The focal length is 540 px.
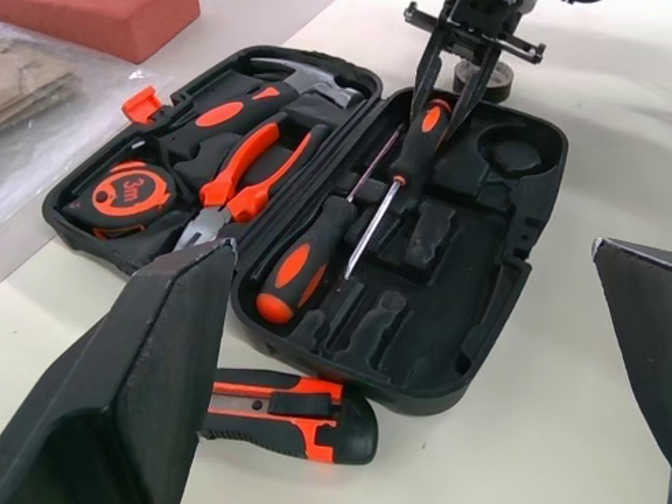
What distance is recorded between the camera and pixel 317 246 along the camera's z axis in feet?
1.044

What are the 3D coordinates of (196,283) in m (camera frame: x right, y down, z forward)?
(-0.021, 0.005, 0.084)

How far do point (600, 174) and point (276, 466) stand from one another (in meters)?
0.298

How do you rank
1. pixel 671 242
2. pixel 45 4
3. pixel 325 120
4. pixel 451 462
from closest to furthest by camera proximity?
pixel 451 462
pixel 671 242
pixel 325 120
pixel 45 4

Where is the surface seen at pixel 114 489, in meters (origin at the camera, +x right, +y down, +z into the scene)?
(-0.026, 0.028, 0.066)

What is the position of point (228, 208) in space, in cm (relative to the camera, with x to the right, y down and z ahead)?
(-6.7, -2.8, 34.5)

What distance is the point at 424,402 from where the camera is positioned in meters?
0.257

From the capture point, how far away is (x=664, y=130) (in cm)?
40.9

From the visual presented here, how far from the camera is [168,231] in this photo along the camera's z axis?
0.337 m

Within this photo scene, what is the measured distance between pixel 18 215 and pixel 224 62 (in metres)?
0.198

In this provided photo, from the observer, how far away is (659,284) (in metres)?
0.079

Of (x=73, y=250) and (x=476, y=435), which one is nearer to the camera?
(x=476, y=435)

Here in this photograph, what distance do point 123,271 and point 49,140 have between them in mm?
187

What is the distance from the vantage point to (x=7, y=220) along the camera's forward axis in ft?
1.254

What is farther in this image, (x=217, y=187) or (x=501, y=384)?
(x=217, y=187)

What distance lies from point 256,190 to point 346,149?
0.226 ft

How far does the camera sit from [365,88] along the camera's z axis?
434mm

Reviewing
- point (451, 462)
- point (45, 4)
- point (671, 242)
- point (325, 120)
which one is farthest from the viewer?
point (45, 4)

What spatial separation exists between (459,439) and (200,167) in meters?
0.240

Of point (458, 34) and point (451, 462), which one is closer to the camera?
point (451, 462)

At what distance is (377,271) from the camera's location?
1.047ft

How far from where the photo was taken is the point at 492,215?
1.126ft

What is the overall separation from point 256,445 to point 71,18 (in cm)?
43.5
